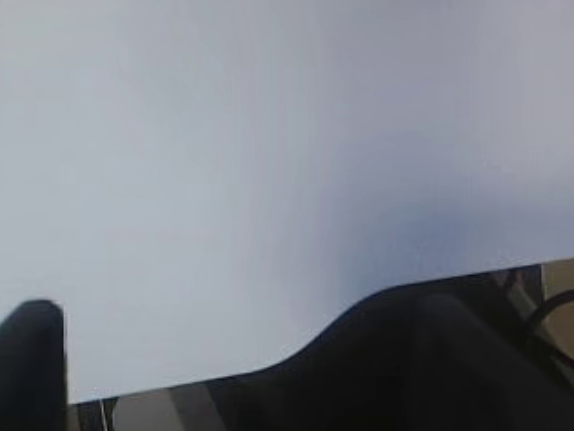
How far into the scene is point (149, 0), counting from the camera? approximately 32.0 cm
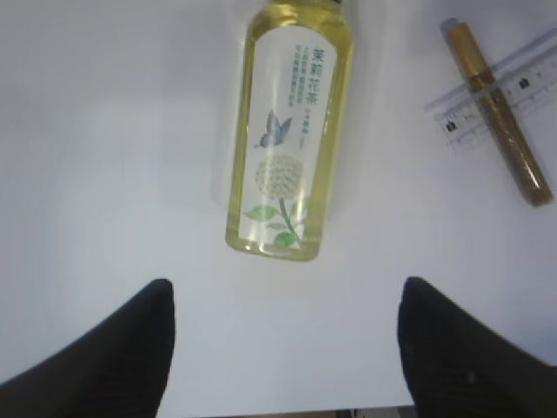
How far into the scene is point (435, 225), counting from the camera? approximately 30.3 cm
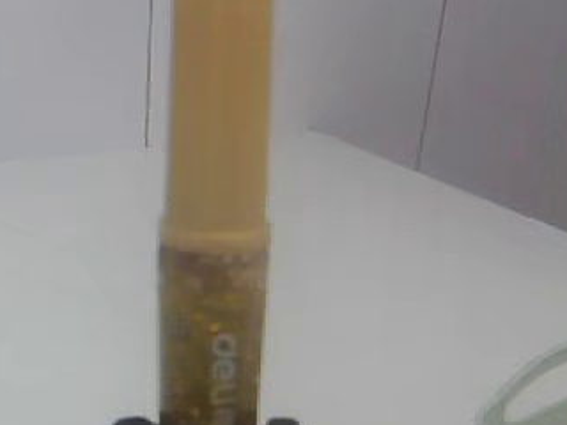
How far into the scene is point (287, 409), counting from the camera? approximately 47.5 cm
